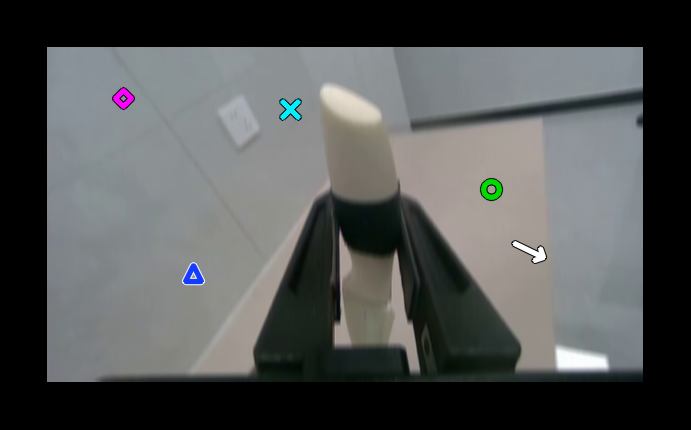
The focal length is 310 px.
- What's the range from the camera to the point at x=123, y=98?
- 46.3 centimeters.
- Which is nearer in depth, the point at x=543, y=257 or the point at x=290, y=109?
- The point at x=543, y=257.
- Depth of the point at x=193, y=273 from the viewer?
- 58.3 centimeters.
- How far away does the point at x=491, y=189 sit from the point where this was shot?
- 68.6 centimeters.
